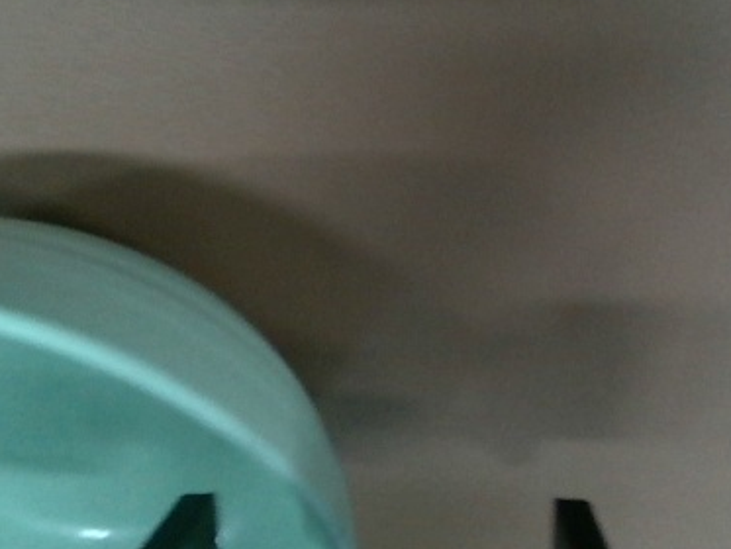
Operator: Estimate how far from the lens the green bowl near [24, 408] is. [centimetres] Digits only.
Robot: 17.7
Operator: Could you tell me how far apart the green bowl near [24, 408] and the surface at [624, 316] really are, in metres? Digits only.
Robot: 0.135
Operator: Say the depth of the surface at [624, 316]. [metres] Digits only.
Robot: 0.165
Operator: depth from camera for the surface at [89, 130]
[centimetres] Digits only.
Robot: 14.9
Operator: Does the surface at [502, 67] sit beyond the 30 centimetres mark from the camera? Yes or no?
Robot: no
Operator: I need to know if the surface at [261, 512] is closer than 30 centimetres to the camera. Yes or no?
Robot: yes
